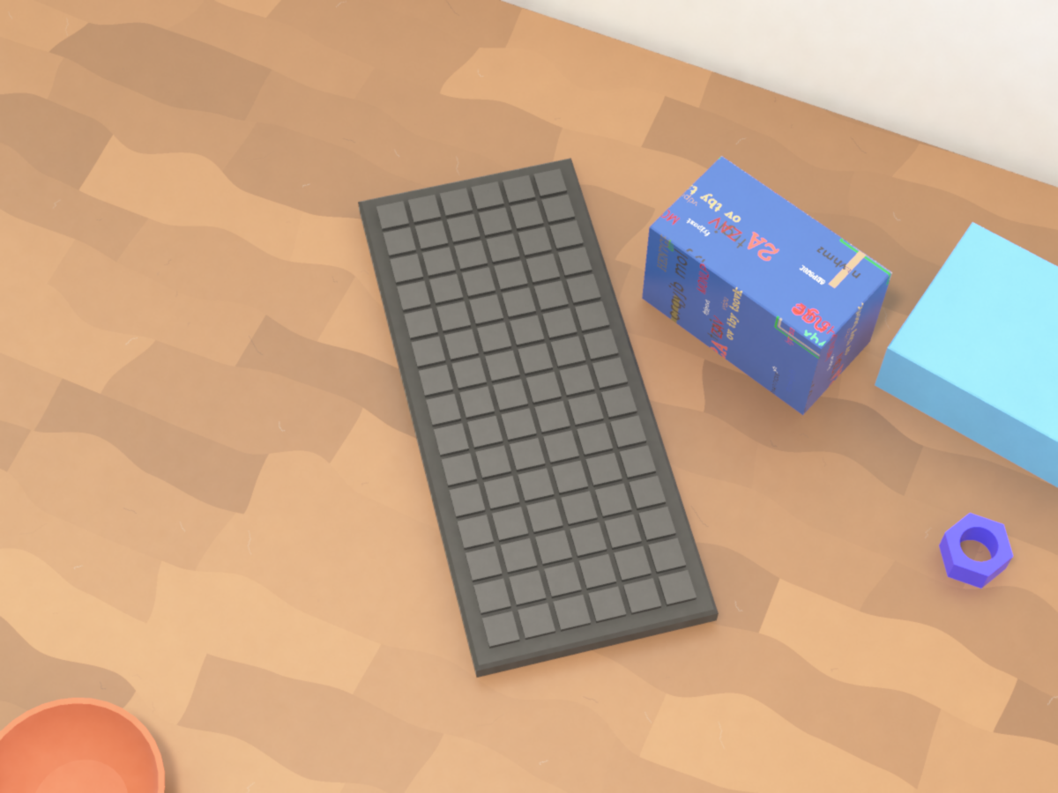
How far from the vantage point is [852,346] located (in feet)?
3.361

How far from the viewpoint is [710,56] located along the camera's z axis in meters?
1.154

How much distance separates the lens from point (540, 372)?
1.030 metres

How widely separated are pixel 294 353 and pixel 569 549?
0.203 m

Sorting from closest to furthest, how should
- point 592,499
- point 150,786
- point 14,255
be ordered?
point 150,786
point 592,499
point 14,255

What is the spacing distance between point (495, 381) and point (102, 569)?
23.6cm

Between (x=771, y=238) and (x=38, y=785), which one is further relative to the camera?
(x=771, y=238)

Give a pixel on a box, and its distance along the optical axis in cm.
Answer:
(763,284), 98.6 cm

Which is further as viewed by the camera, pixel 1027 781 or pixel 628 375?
pixel 628 375

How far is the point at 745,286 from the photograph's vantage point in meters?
0.985

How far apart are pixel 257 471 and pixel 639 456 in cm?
21.0

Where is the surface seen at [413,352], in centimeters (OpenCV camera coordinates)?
(-6.4, -2.5, 103.3)

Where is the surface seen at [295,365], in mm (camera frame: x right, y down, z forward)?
(-132, -18, 1048)

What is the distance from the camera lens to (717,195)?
1.014m

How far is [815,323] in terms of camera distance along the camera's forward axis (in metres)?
0.974

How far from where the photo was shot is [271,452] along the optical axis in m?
1.022

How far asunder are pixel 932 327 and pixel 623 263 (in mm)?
184

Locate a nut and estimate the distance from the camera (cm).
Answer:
[982,535], 98.8 cm

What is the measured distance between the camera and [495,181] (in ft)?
3.585
